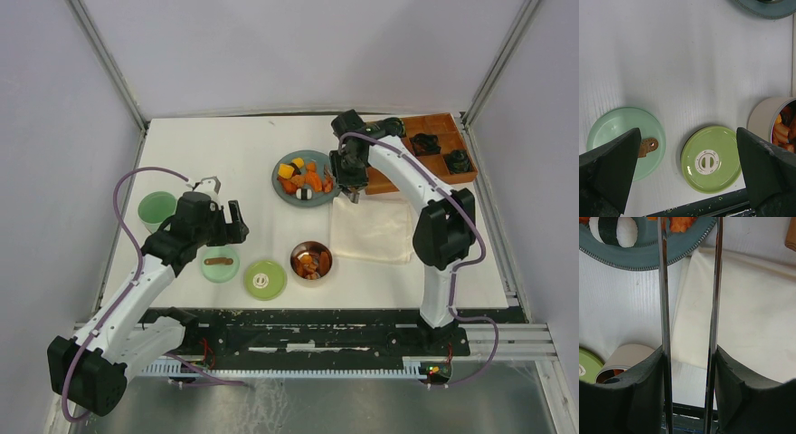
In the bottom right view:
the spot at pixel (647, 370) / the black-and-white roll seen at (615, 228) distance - 16.5 cm
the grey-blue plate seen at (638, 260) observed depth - 21.9 cm
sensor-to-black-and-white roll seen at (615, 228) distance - 18.4 cm
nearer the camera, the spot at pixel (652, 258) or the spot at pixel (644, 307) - The spot at pixel (652, 258)
